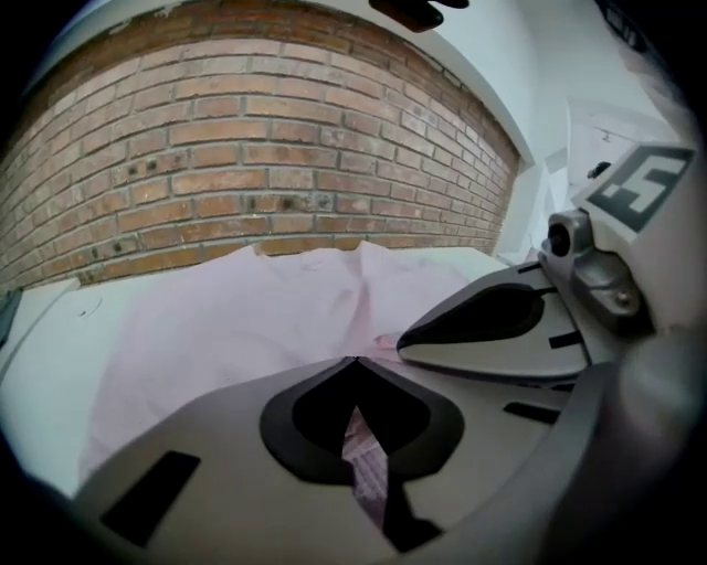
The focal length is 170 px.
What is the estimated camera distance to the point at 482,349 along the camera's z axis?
0.063m

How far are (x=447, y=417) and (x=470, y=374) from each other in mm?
26

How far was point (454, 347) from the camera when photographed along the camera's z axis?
73 millimetres

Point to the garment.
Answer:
(242,320)

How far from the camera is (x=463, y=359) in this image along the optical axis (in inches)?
2.54

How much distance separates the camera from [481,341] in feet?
0.220

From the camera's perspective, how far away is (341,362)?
0.097m

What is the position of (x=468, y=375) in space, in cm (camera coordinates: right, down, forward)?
(5.2, 4.3, 6.0)

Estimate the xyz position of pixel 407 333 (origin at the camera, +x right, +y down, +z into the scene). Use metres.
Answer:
(0.035, 0.035, 0.103)

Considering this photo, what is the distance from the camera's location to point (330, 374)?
8.1 cm

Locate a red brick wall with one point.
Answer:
[221,144]

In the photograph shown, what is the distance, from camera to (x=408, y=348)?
0.095 metres

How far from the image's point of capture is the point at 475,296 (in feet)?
0.306
